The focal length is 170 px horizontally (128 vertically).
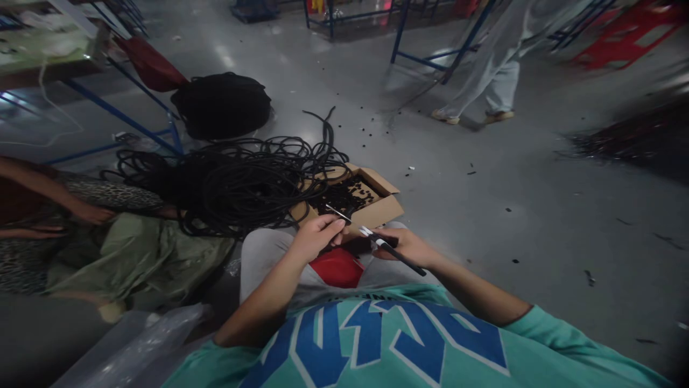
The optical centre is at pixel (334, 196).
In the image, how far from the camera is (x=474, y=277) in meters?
0.240

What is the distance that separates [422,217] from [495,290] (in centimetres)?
90.1

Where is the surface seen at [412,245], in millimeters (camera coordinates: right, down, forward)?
(117, 98, 257)

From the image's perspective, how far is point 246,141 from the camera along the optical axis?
147.9cm

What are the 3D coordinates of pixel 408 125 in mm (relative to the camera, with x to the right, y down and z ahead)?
(623, -785, 1439)

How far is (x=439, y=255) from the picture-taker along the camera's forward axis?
0.251m

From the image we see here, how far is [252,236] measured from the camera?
459mm

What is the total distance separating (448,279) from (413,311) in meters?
0.096

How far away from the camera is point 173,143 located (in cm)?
131.2

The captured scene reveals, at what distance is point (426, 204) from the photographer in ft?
3.638

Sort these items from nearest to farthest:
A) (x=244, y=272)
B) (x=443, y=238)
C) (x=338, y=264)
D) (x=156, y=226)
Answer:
(x=244, y=272) < (x=338, y=264) < (x=156, y=226) < (x=443, y=238)

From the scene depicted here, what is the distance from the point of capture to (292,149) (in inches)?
52.72

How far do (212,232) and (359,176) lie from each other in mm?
1000

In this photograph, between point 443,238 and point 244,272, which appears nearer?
point 244,272

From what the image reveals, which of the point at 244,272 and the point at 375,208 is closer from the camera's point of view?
the point at 244,272

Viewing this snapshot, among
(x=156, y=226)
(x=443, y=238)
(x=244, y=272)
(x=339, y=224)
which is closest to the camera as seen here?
(x=339, y=224)

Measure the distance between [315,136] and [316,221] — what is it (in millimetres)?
1356

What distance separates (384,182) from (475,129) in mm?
1134

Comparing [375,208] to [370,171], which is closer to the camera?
[375,208]

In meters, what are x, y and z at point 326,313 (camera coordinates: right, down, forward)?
(-0.009, 0.175, 0.193)

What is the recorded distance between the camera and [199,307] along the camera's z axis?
0.346 meters

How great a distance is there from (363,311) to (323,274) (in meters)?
0.295

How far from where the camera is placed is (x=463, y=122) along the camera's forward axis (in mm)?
1438
